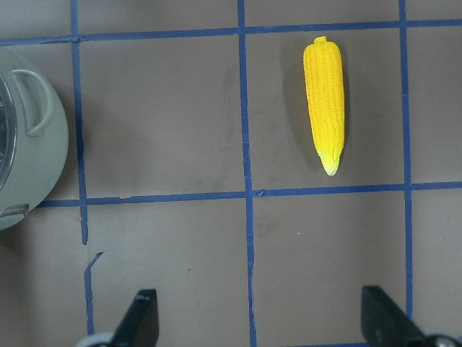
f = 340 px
The corn near [325, 108] measures 4.8 centimetres across.
At full length, the corn near [325, 108] measures close to 18.9 centimetres.
Looking through the camera, the corn near [325, 108] is about 44.7 centimetres away.
